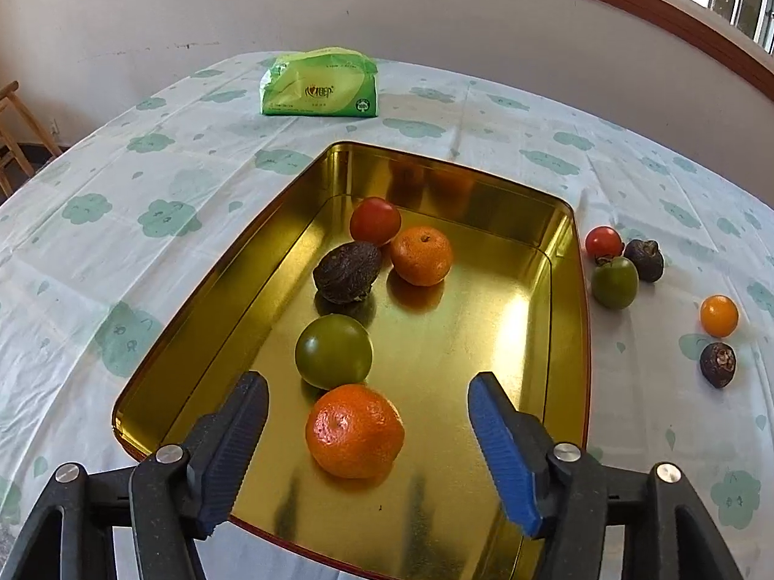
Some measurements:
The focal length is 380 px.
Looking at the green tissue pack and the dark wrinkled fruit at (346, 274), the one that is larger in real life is the green tissue pack.
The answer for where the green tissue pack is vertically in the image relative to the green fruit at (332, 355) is up.
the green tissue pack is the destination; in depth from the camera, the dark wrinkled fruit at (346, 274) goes farther
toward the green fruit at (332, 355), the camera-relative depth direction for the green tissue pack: closer
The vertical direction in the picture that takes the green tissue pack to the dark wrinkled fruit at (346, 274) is down.
